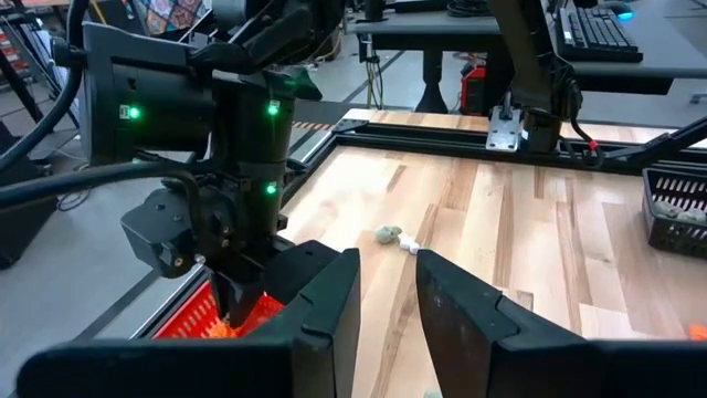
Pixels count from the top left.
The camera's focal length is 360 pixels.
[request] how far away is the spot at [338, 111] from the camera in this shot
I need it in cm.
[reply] ~304.1 centimetres
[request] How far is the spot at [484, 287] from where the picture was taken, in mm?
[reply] ~79 millimetres
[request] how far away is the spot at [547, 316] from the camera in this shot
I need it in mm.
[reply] ~363 millimetres
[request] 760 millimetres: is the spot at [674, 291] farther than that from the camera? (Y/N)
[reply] N
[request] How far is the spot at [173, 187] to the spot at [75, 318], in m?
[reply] ~1.724 metres
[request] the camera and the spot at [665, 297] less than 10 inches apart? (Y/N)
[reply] N
